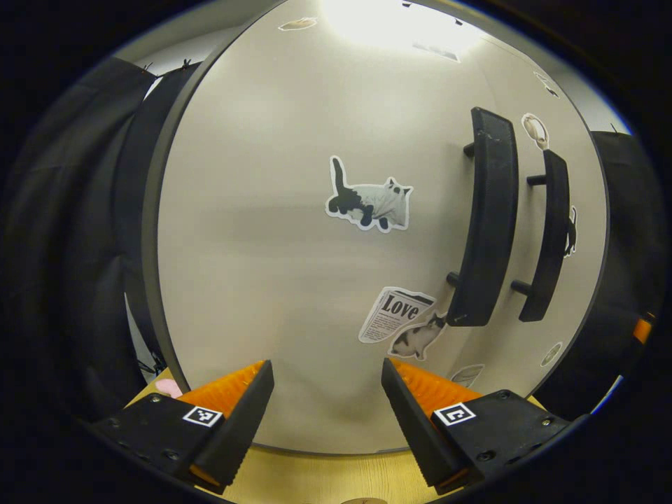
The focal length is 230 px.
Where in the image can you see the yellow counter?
(328, 476)

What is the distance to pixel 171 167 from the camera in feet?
0.363

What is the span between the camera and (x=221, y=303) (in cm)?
13.5

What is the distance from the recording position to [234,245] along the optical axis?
0.418 feet

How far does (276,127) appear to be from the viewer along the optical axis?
0.370 ft

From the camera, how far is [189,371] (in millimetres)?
147

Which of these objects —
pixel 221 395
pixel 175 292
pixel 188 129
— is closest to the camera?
pixel 221 395

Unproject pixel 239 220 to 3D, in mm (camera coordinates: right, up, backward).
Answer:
(-58, 22, -125)

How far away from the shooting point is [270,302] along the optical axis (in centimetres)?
13.6

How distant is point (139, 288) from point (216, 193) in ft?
2.618

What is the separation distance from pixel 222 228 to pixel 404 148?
124 mm

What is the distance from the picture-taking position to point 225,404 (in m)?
0.076

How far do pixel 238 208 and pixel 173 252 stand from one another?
0.060m

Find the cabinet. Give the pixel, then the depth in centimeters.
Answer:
(161, 230), 11.9 centimeters

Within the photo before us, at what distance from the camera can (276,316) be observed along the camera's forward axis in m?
0.138

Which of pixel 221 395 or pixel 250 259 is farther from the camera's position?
pixel 250 259

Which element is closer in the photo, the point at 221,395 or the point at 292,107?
the point at 221,395

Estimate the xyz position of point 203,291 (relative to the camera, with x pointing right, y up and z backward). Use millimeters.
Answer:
(-91, -31, -133)

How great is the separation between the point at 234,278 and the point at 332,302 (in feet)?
0.213
